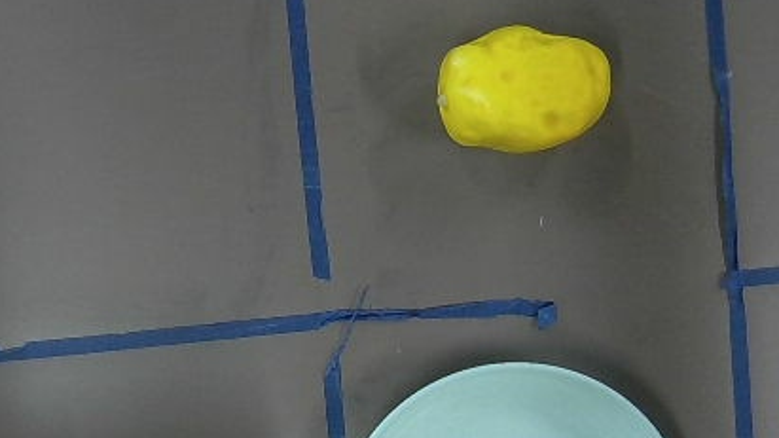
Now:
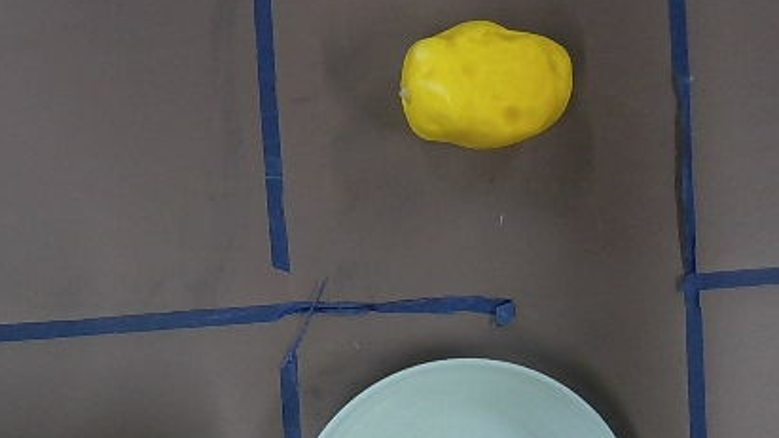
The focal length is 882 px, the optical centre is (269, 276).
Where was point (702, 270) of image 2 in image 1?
[744, 266]
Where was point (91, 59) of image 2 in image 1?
[129, 76]
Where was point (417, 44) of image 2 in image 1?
[454, 51]
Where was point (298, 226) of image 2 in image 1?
[338, 235]
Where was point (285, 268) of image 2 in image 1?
[326, 277]
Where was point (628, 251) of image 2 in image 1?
[669, 250]
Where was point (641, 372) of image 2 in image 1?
[685, 371]
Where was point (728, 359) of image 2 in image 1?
[773, 355]
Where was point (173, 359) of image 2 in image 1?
[217, 370]
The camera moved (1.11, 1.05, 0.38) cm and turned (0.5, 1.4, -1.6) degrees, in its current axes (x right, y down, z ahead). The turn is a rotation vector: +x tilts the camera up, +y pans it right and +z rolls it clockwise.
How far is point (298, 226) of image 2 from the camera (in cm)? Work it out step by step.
Same point in image 1: (338, 235)
Lens distortion: small
Corrected for the turn = (338, 235) rotated by (-0.5, -1.4, 1.6) degrees = (317, 244)
Disparity in x = 317 - 298 = 19 px
Pixels from centre = 317 - 269 = 48 px
Depth = (focal length × move right - pixels from centre × move ahead) / disparity = (882 × 1.11 - 48 × 0.38) / 19 = (979.02 - 18.24) / 19 = 960.78 / 19 = 50.6 cm
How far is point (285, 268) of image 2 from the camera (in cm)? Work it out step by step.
Same point in image 1: (326, 277)
Lens distortion: small
Corrected for the turn = (326, 277) rotated by (-0.5, -1.4, 1.6) degrees = (304, 286)
Disparity in x = 304 - 285 = 19 px
Pixels from centre = 304 - 269 = 35 px
Depth = (focal length × move right - pixels from centre × move ahead) / disparity = (882 × 1.11 - 35 × 0.38) / 19 = (979.02 - 13.3) / 19 = 965.72 / 19 = 50.8 cm
